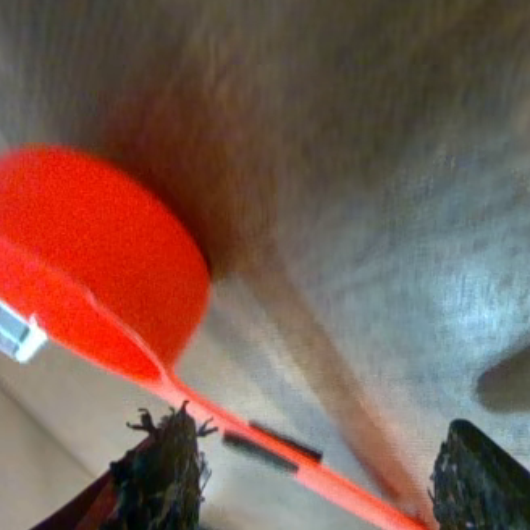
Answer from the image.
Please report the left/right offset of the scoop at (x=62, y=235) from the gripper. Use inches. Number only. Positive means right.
-1.9
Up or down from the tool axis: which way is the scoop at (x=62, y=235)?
up
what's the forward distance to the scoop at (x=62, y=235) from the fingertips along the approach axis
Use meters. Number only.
0.018
